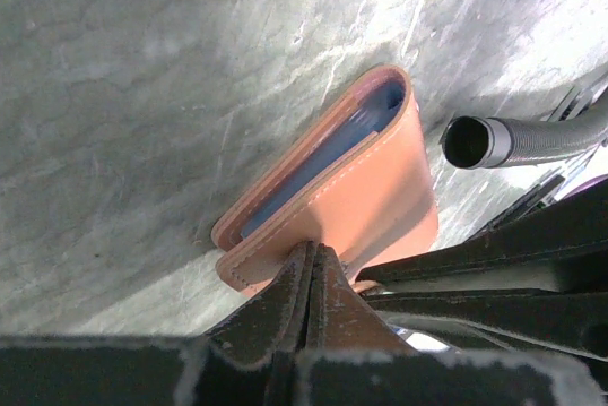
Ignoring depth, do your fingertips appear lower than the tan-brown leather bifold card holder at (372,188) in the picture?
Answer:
Yes.
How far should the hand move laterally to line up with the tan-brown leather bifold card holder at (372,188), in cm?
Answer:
Right 1.7 cm.
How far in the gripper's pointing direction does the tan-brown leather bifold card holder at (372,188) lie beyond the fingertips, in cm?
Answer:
1.6 cm.
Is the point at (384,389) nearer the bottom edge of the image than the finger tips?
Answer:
Yes.
